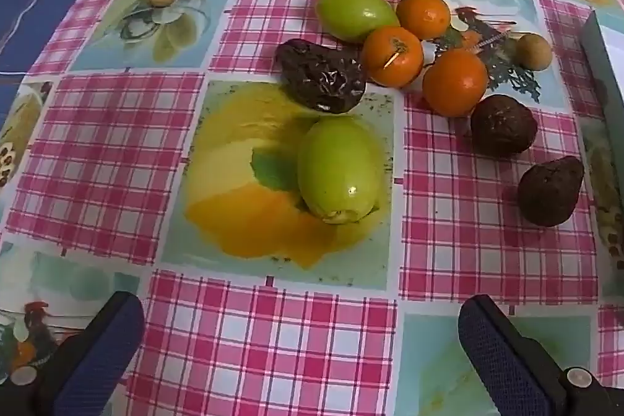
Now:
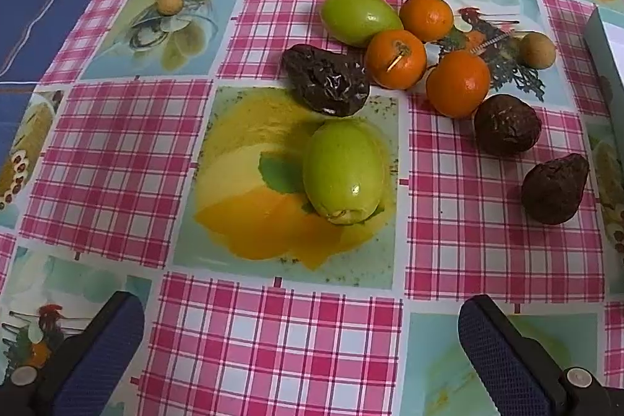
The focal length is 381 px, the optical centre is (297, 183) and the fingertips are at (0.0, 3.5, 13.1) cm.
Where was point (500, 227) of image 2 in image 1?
[495, 228]
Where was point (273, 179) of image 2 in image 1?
[265, 176]
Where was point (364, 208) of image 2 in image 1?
[360, 209]
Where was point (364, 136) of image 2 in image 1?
[359, 134]
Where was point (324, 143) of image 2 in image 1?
[318, 140]
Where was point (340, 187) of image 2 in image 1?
[336, 187]
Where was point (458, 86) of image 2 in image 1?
[455, 85]
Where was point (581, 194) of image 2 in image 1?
[577, 196]
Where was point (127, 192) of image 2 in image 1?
[115, 187]
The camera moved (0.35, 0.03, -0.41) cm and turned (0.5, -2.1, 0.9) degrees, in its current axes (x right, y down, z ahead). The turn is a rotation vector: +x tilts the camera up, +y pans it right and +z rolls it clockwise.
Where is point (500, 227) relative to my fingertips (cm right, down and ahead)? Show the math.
In image 1: (495, 228)
Lens distortion: too large to triangulate
Estimated depth: about 18.0 cm
Right of the camera: about 10.7 cm
Down from the camera: about 2.3 cm
Offset = (right, down, depth) - fingertips = (10.7, 2.3, 18.0) - (0.0, 3.5, 13.1) = (10.7, -1.2, 4.9) cm
Between the fingers? no
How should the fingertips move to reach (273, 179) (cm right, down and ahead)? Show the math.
In image 1: (265, 176)
Lens distortion: small
Without the rotation = (265, 176) rotated by (-0.5, 2.1, -0.9) degrees = (279, 180)
Shift in x = 279 - 273 = 6 px, too small to triangulate
Estimated depth: about 20.5 cm
Right of the camera = (x - centre x) * depth / focal length = (273 - 297) * 20.5 / 381 = -1.3 cm
Down from the camera = (y - centre y) * depth / focal length = (179 - 183) * 20.5 / 381 = -0.2 cm
Offset = (right, down, depth) - fingertips = (-1.3, -0.2, 20.5) - (0.0, 3.5, 13.1) = (-1.3, -3.7, 7.4) cm
Between the fingers? no
